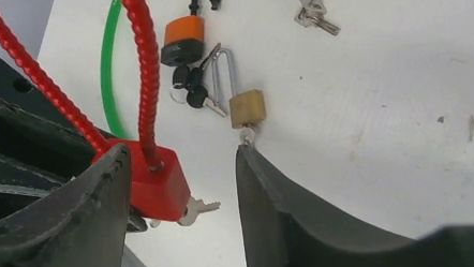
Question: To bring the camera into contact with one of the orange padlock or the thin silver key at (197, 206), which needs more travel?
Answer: the orange padlock

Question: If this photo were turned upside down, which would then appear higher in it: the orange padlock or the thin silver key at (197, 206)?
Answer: the thin silver key

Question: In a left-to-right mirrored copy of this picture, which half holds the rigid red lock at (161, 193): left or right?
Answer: right

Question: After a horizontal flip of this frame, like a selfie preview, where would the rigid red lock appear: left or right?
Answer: right

